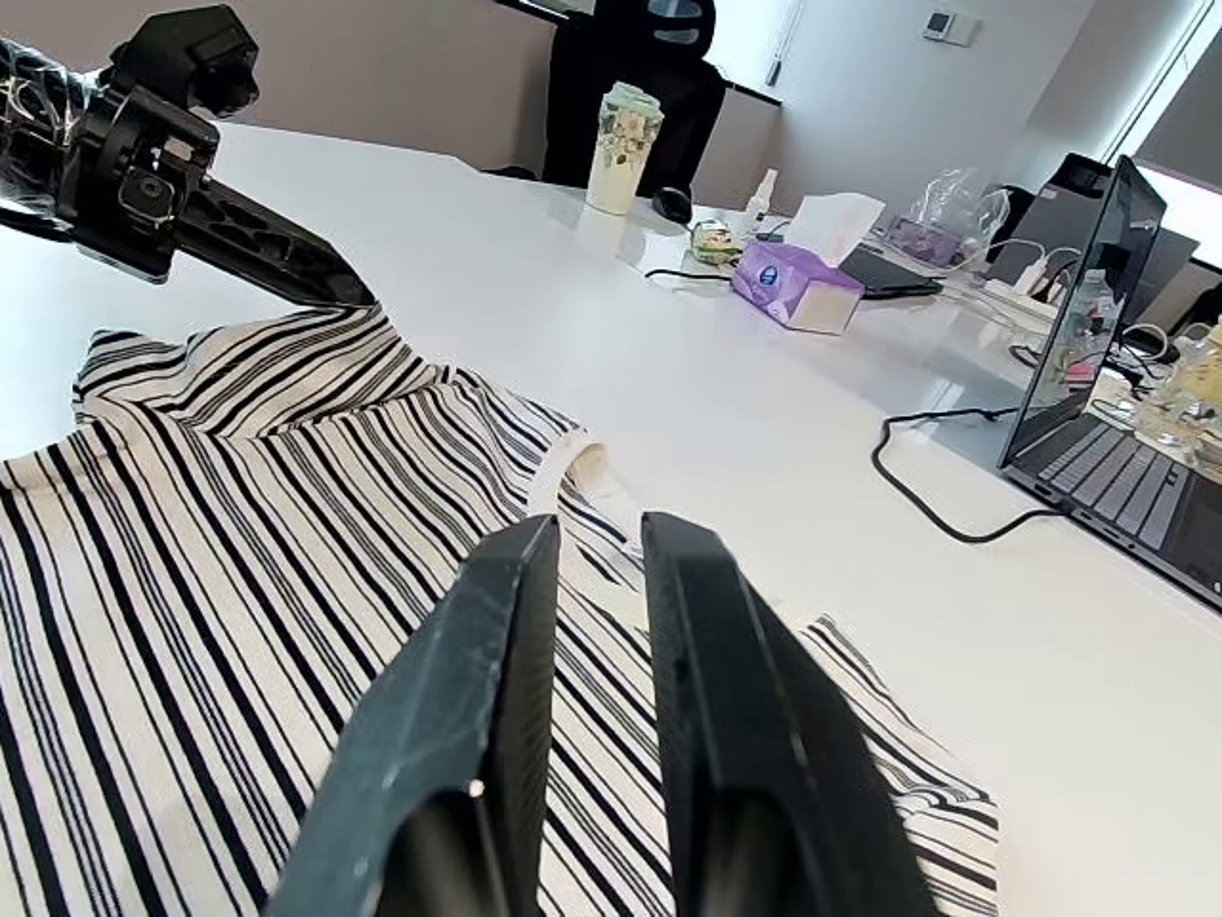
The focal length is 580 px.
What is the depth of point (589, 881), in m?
0.173
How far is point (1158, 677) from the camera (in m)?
0.343
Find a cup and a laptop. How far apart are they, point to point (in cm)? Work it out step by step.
Cup: at (623, 144), depth ≈ 81.4 cm
Laptop: at (1129, 461), depth ≈ 61.4 cm
Difference in the image plane ≈ 70.0 cm
Depth difference = 81.4 − 61.4 = 20.0 cm
Straight-line distance = √(difference in the image plane² + depth difference²) = √(70.0² + 20.0²) = 72.8 cm
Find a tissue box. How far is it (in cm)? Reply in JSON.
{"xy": [812, 287], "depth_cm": 65.7}
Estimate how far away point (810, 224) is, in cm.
71.1
